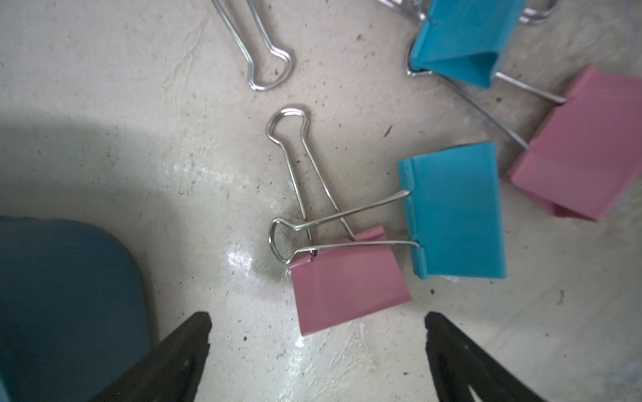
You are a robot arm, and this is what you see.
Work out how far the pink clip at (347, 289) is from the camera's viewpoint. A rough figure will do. 10 centimetres, roughly.
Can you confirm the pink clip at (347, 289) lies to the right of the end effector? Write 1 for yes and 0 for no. 1
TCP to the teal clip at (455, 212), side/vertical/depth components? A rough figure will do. 5 centimetres to the right, 4 centimetres up and 2 centimetres forward to get there.
